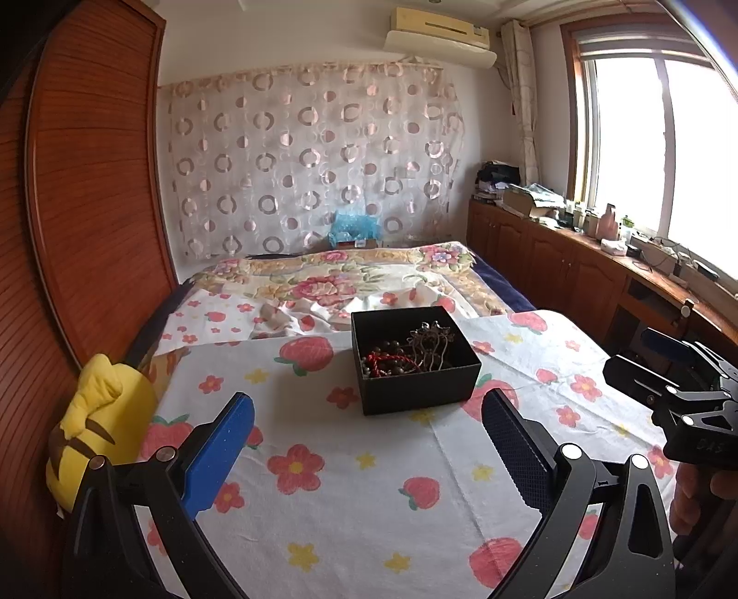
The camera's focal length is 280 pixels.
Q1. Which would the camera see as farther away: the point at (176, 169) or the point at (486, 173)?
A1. point at (486, 173)

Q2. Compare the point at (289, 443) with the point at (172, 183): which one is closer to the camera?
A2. point at (289, 443)

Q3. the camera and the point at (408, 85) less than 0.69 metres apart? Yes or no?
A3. No

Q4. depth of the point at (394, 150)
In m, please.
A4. 1.84

